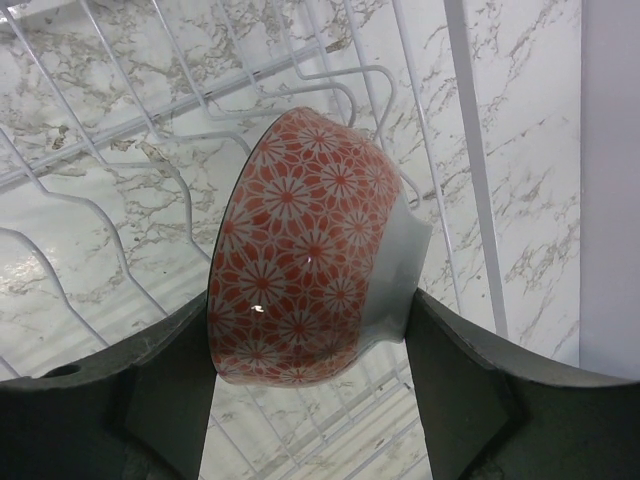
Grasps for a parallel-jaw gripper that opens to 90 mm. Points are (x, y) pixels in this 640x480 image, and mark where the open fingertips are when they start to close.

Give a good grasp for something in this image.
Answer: [[28, 98], [80, 78]]

